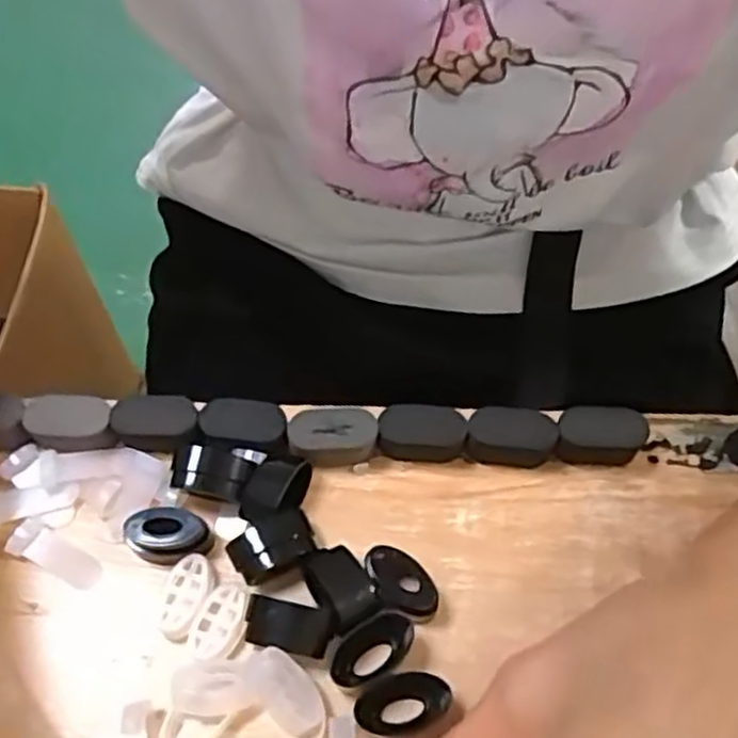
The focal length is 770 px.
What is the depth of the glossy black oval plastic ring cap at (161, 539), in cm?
31.0
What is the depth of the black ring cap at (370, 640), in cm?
29.1
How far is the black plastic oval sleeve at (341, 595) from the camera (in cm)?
30.3
